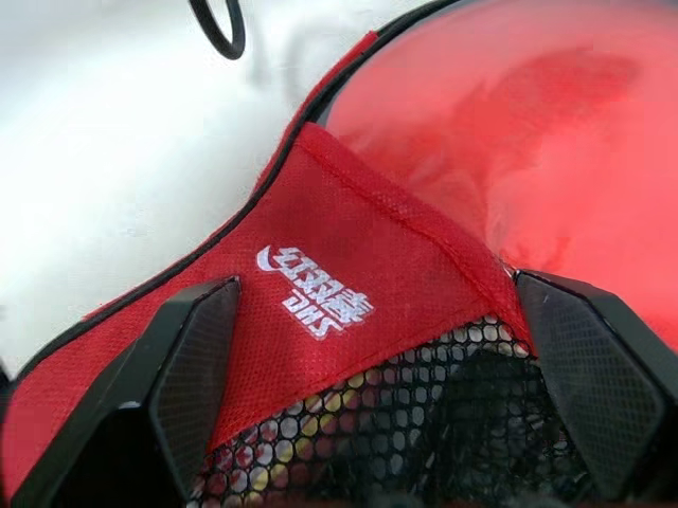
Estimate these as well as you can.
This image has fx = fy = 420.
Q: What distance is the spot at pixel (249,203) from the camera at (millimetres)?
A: 132
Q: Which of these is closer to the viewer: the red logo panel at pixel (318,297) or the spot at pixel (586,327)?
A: spot at pixel (586,327)
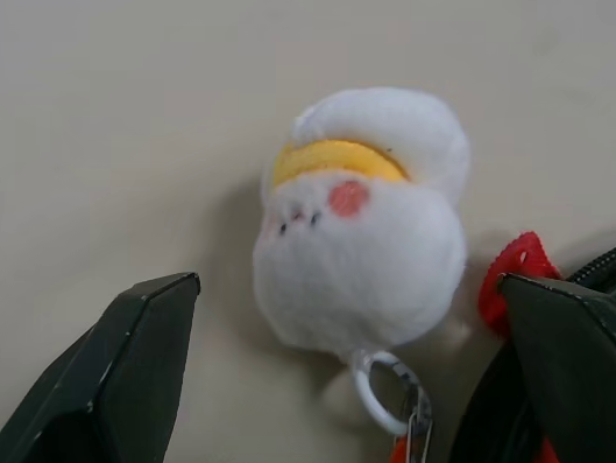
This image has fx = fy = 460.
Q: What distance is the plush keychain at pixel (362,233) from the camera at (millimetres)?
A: 95
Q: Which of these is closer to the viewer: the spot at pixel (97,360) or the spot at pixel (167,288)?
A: spot at pixel (97,360)
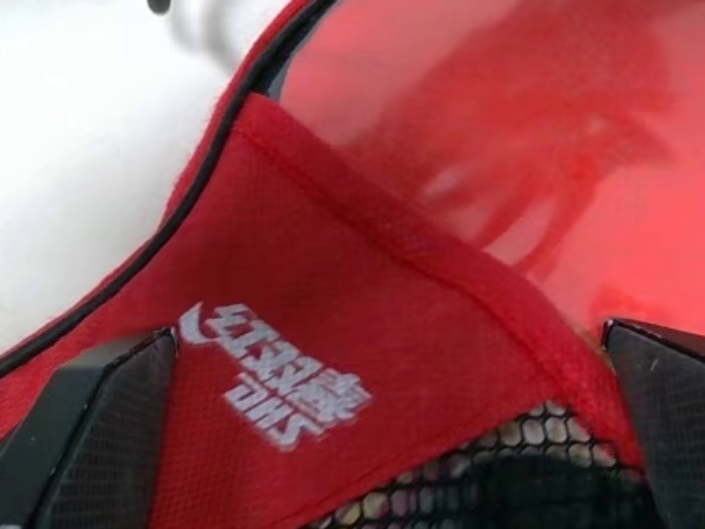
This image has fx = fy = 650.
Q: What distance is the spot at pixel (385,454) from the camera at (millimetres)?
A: 90
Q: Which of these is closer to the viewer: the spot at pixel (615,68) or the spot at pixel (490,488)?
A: spot at pixel (490,488)
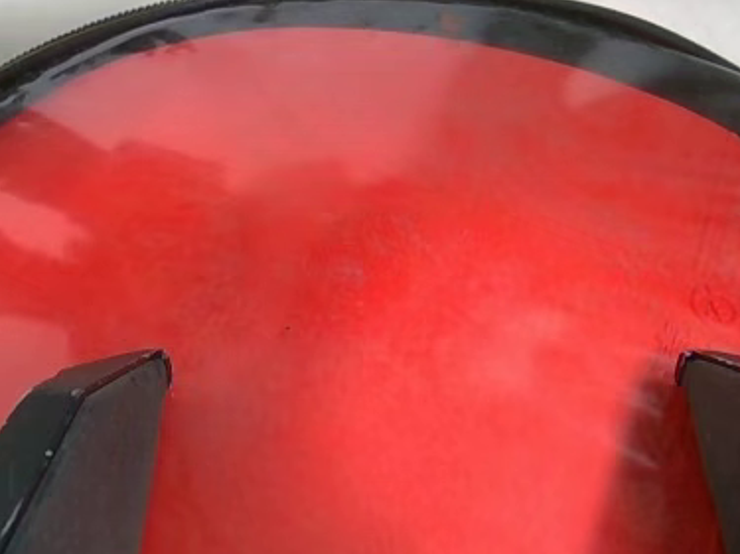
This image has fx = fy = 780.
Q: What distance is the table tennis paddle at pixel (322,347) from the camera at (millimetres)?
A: 114
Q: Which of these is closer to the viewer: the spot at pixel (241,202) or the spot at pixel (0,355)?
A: spot at pixel (0,355)
